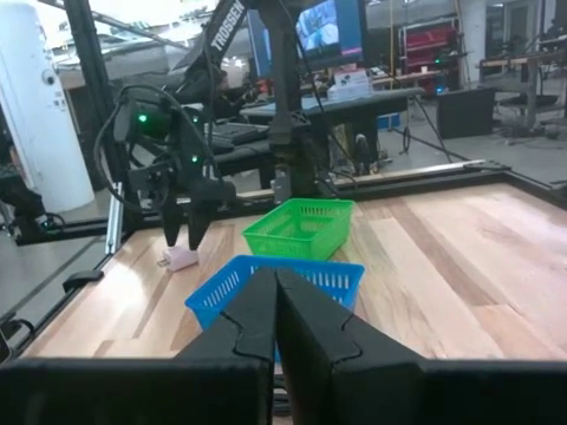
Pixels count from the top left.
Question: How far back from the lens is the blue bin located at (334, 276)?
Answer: approximately 40.3 cm

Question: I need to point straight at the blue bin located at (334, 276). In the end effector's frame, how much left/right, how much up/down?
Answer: 9.1 cm right and 14.7 cm down

